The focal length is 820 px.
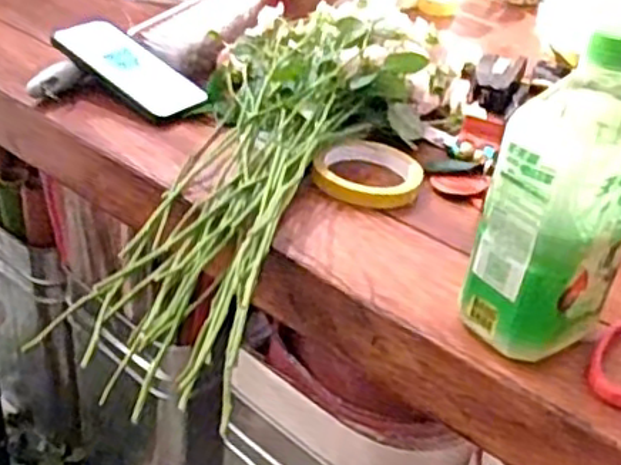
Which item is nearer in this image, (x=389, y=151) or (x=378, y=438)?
(x=389, y=151)

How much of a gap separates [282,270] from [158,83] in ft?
0.966

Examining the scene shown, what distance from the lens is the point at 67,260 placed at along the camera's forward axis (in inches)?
43.30

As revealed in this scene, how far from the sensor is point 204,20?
0.945 meters

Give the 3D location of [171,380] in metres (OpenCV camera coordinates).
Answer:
(-0.191, 0.203, 1.123)

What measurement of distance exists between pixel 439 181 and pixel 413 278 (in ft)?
0.493

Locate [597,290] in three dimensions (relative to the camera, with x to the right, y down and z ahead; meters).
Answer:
(0.186, 0.038, 0.550)

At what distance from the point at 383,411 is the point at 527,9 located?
0.680 meters

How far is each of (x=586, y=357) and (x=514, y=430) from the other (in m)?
0.073

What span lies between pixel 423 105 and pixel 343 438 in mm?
361

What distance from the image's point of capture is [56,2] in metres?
1.065

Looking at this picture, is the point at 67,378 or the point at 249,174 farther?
the point at 67,378

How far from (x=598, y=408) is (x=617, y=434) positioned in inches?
0.81

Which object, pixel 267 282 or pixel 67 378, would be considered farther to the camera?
pixel 67 378

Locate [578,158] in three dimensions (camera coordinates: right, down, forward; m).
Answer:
(0.153, -0.042, 0.482)

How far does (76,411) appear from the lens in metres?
1.298

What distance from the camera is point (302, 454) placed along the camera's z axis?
3.104 feet

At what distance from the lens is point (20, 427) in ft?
4.601

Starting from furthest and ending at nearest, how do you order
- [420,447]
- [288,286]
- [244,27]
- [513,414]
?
[244,27] → [420,447] → [288,286] → [513,414]

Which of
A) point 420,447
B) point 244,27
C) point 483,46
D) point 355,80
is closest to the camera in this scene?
point 355,80

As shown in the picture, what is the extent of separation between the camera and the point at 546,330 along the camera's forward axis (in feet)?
1.802

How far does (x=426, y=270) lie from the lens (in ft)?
2.111

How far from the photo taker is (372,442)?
86.8cm
